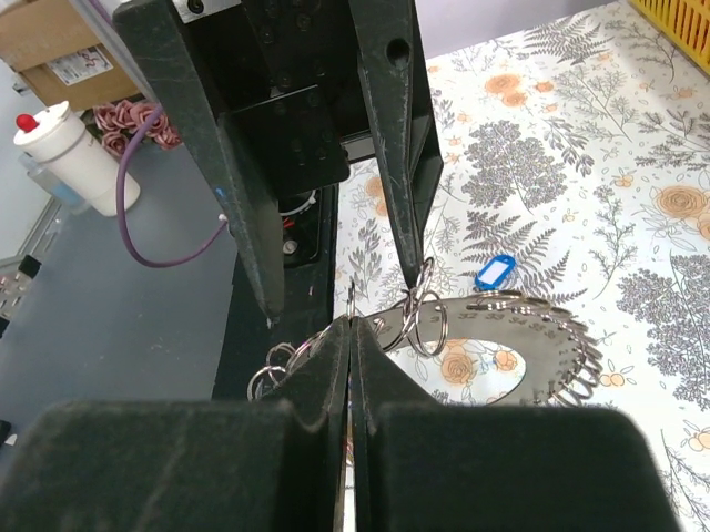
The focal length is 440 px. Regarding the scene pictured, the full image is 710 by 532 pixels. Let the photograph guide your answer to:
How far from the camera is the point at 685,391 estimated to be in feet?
0.994

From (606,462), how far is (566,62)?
648mm

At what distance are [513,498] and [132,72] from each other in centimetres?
83.6

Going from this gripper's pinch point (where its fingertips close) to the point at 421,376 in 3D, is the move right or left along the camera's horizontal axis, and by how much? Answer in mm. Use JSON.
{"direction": "right", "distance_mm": 58}

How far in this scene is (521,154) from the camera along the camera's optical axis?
19.17 inches

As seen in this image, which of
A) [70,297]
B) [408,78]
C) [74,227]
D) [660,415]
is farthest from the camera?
[74,227]

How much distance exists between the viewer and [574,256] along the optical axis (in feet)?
1.287

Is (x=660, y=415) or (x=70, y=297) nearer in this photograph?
(x=660, y=415)

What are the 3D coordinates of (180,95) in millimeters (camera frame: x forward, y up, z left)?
(154, 62, 62)

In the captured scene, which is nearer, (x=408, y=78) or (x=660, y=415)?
(x=408, y=78)

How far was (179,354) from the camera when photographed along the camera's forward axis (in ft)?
1.575

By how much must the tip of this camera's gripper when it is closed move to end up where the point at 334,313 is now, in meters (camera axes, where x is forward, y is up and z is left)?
(0.293, -0.024, 0.020)

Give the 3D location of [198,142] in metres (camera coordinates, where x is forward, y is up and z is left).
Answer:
(0.158, 0.047, 0.057)

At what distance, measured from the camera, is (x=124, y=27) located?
0.146 meters

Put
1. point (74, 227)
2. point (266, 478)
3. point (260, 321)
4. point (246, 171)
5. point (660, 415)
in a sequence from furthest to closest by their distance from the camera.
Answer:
point (74, 227)
point (260, 321)
point (660, 415)
point (246, 171)
point (266, 478)

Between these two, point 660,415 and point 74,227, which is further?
point 74,227

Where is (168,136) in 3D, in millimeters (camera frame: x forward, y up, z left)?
(754, 233, 326)

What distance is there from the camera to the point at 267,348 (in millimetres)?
445

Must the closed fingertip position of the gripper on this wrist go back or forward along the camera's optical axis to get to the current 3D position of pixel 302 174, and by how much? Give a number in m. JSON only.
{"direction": "forward", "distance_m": 0.050}

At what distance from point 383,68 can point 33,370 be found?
612 millimetres

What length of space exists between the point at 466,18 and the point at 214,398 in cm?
65.8

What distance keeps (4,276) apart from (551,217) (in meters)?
0.784

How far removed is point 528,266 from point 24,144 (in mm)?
652

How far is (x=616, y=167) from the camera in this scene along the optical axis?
434 mm

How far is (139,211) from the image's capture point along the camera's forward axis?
2.253ft

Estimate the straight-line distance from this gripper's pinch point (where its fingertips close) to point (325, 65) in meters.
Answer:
0.103

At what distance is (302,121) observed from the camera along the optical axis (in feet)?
0.595
